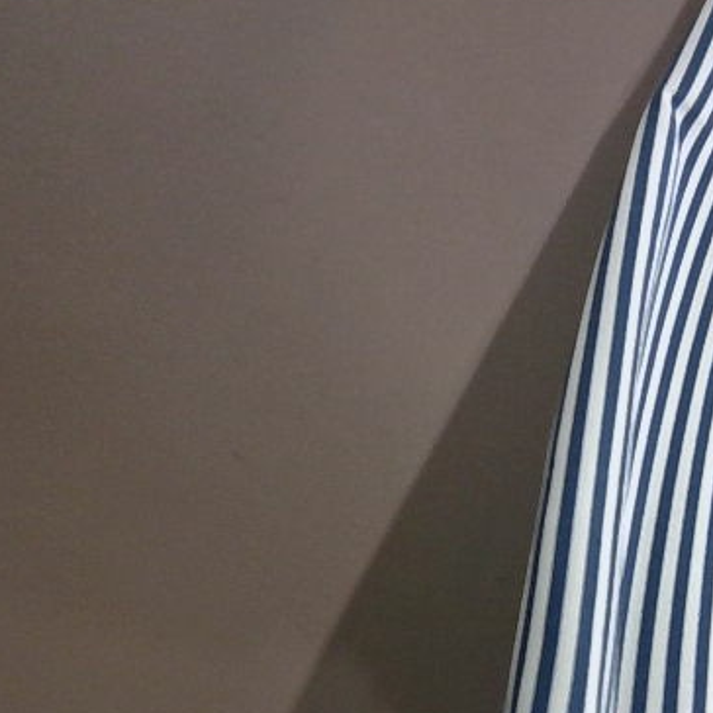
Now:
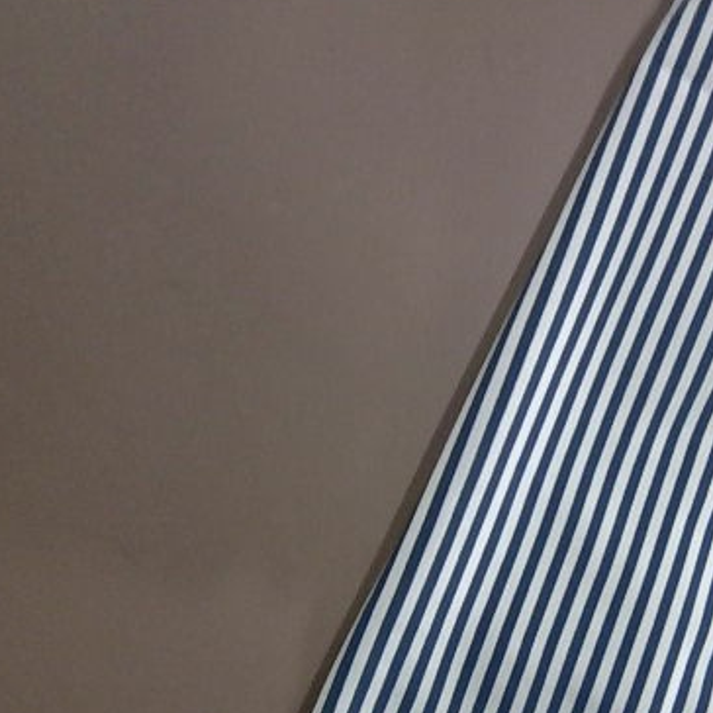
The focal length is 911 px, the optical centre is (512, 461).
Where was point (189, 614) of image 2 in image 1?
[305, 508]
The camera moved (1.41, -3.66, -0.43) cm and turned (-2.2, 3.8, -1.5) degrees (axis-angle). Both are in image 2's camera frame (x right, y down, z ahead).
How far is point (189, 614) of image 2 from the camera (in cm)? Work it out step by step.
In image 1: (305, 508)
Lens distortion: small
Corrected for the turn = (305, 508) rotated by (2.2, -3.8, 1.5) degrees = (240, 467)
Parallax in y = 467 - 614 = -147 px
Pixels from centre = 467 - 461 = 6 px
Depth = (focal length × move down - pixels from centre × move ahead) / parallax = (911 × (-3.66) - 6 × (-0.43)) / (-147) = (-3334.26 - (-2.58)) / (-147) = -3331.68 / (-147) = 22.7 cm
